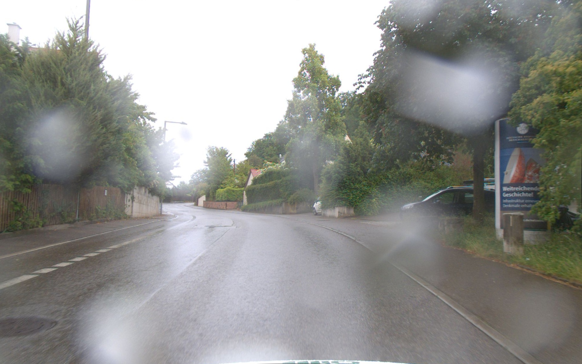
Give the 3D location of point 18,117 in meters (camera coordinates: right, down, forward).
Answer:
(-7.69, -1.63, 13.59)

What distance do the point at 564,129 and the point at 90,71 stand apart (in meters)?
12.6

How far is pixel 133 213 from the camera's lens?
25.0 meters

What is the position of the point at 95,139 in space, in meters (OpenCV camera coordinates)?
(-5.95, -1.11, 14.57)

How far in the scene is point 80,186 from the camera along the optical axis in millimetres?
16699

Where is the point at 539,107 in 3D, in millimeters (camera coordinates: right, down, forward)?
(4072, -1134, 8190)

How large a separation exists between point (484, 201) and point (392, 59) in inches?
232

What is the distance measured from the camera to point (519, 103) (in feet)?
34.6

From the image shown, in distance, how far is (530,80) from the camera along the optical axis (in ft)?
25.6

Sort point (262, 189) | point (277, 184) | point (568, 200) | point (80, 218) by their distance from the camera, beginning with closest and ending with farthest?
point (568, 200) → point (80, 218) → point (277, 184) → point (262, 189)

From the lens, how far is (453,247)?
11784mm

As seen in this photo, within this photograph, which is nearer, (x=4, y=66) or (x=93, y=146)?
(x=4, y=66)

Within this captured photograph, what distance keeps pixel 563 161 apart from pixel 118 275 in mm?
8172

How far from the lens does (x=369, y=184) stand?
3076 cm

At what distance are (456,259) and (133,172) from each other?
17489 millimetres

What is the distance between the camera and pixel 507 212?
9.81 metres

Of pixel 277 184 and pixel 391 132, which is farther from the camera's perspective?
pixel 277 184

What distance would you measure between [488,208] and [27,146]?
13.4 m

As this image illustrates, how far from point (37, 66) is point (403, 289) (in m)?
12.1

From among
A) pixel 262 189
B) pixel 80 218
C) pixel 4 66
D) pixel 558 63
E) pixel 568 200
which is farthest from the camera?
pixel 262 189

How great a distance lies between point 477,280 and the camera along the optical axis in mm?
7562

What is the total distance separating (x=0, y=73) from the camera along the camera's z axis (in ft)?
43.0

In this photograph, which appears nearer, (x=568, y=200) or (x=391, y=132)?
(x=568, y=200)
